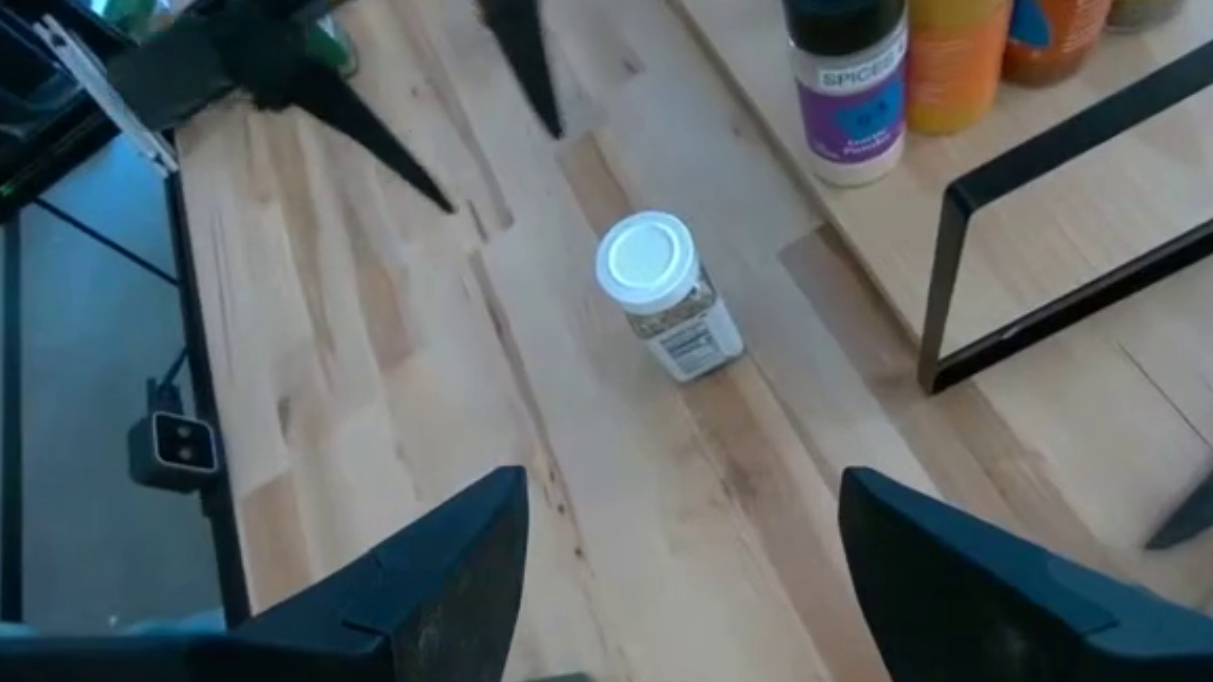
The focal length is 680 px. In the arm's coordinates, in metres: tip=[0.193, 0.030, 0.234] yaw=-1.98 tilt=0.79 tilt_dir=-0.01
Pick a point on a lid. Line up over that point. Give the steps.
Lid: pixel (836, 36)
Going straight down, the gripper lands at: (831, 584)
Gap right in the image ≈ 0.033 m
Gap up in the image ≈ 0.187 m
Image right, in the arm's axes = (cos(yaw), sin(yaw)) = (cos(-1.98), sin(-1.98)) = (-0.398, -0.917)
Image up, in the arm's axes = (-sin(yaw), cos(yaw)) = (0.917, -0.398)
Move = gap right · image right + gap up · image up = 0.033 · (-0.398, -0.917) + 0.187 · (0.917, -0.398) = (0.158, -0.105) m
Target = tip + move = (0.193, 0.030) + (0.158, -0.105) = (0.351, -0.075) m
Distance to move = √(0.158² + (-0.105)²) = 0.190 m
Lined up already (within 0.02 m)? 0.190 ≥ 0.02, so no
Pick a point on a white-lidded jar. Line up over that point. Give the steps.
White-lidded jar: pixel (655, 282)
Going straight down, the gripper lands at: (831, 584)
Gap right in the image ≈ -0.051 m
Gap up in the image ≈ 0.117 m
Image right, in the arm's axes = (cos(yaw), sin(yaw)) = (cos(-1.98), sin(-1.98)) = (-0.398, -0.917)
Image up, in the arm's axes = (-sin(yaw), cos(yaw)) = (0.917, -0.398)
Move = gap right · image right + gap up · image up = -0.051 · (-0.398, -0.917) + 0.117 · (0.917, -0.398) = (0.128, 0.000) m
Target = tip + move = (0.193, 0.030) + (0.128, 0.000) = (0.321, 0.030) m
Distance to move = √(0.128² + 0.000²) = 0.128 m
Lined up already (within 0.02 m)? 0.128 ≥ 0.02, so no
